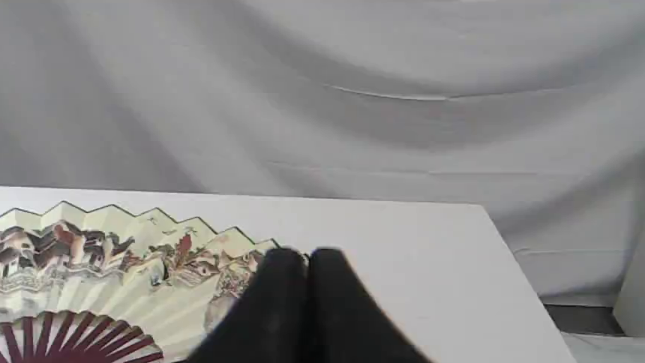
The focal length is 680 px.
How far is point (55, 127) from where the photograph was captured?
61.83 inches

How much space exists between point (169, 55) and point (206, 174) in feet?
1.014

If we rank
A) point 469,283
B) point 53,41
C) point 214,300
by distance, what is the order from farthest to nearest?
point 53,41 > point 469,283 > point 214,300

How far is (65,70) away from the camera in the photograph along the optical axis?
150.6 cm

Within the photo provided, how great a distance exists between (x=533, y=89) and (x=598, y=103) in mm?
164

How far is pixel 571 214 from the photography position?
1776 mm

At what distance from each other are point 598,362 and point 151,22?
50.04 inches

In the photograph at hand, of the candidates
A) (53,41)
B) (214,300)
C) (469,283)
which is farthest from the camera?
(53,41)

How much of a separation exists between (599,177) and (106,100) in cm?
120.7

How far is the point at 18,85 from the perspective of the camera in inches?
59.76

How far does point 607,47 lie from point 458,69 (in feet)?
1.114

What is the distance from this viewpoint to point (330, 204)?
90.7cm

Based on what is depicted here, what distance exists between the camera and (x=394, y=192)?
5.599ft

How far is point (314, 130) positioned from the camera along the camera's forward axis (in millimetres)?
1612

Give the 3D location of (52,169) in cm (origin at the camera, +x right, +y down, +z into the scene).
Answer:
(-64.4, -3.0, 162.3)

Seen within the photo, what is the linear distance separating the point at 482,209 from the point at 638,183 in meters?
0.991

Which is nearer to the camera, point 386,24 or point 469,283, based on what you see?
point 469,283

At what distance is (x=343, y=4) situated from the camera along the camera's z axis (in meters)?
1.482

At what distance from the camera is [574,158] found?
1695 mm

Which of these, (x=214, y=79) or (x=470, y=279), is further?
(x=214, y=79)

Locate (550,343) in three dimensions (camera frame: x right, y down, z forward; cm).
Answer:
(23.0, 16.2, 71.5)

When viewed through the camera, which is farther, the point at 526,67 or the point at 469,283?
the point at 526,67

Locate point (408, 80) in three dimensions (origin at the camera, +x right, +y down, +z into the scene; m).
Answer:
(0.199, -0.233, 1.570)
